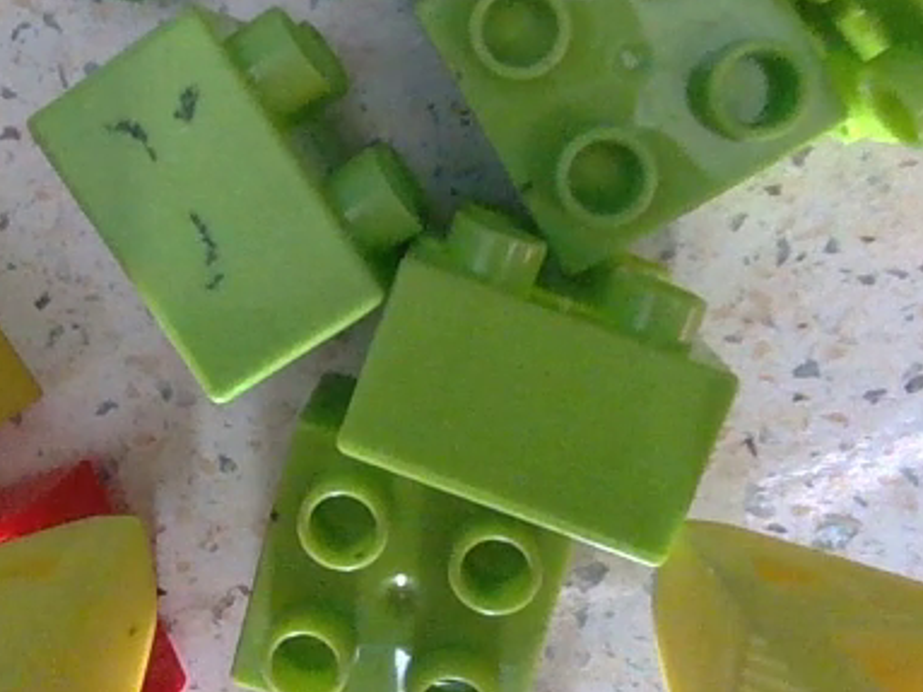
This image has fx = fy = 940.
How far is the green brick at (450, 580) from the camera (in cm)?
10.0
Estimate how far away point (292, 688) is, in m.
0.10
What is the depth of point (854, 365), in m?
0.11
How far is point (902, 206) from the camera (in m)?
0.11
